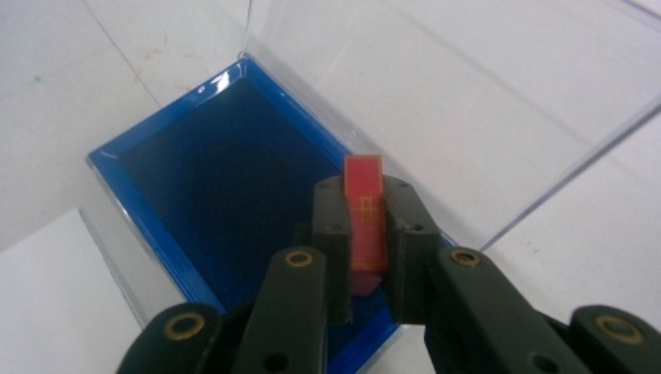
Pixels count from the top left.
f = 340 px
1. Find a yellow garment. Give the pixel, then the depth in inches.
yellow garment not found
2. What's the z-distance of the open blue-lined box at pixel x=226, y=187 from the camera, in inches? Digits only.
5.3
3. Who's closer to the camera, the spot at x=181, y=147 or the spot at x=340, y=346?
spot at x=340, y=346
